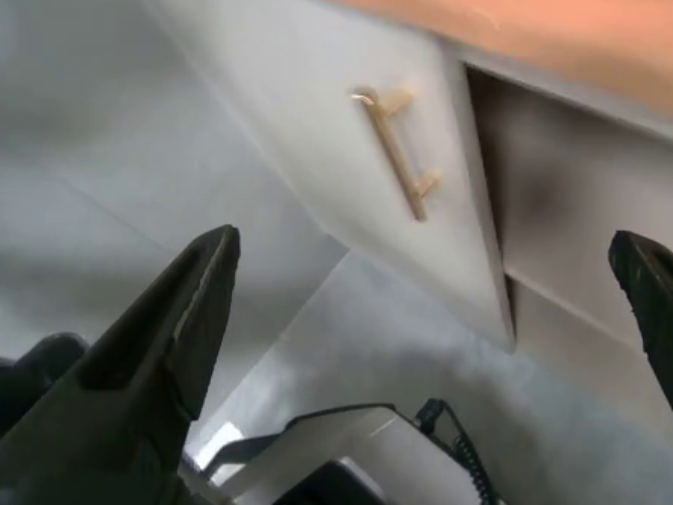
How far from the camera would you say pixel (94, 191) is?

61.6 centimeters, roughly.

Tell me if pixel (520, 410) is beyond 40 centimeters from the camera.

Yes.

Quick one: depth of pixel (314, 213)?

It's 85.5 centimeters away.

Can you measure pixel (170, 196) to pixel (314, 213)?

Approximately 25.1 centimeters.

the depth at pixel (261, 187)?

That's 77.1 centimeters.

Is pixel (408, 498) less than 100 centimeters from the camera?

Yes.

